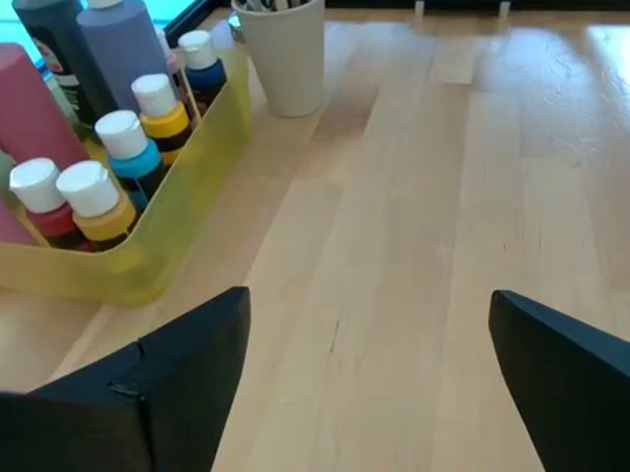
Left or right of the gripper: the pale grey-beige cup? left
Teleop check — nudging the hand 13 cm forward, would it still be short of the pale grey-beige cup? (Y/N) Y
